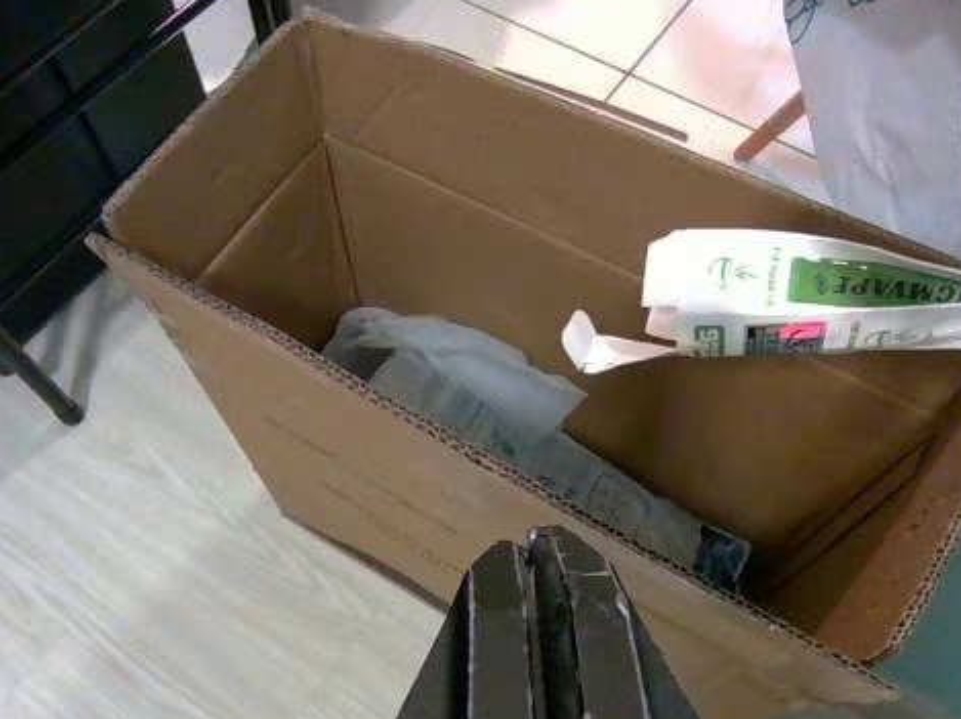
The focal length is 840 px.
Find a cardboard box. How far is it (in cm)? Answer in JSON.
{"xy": [363, 168], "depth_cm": 54.3}
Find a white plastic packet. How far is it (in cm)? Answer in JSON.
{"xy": [728, 291], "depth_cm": 40.1}
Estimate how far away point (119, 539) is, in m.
0.774
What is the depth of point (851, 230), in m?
0.403
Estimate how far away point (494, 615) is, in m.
0.084
